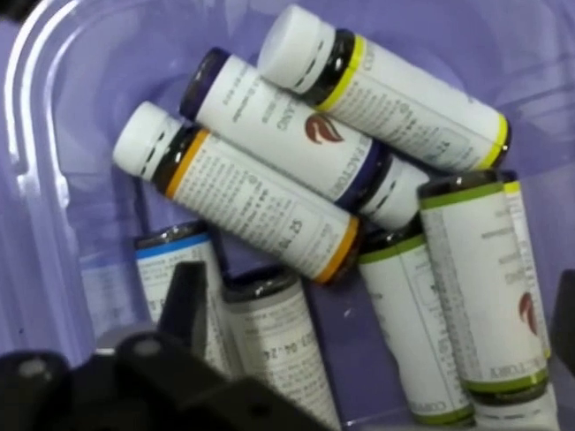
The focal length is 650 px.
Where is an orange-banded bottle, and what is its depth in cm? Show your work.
Location: (253, 201)
Opposite edges: (125, 127), (355, 260)
Size in pixels = sqrt((355 - 125)^2 + (260 - 127)^2) = 266 px
Physical size ≈ 7.7 cm
Depth = focal length * physical size / size in pixels = 650 * 7.7 / 266 = 18.8 cm
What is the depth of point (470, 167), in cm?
19.5
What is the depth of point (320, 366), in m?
0.193
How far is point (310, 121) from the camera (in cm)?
18.8
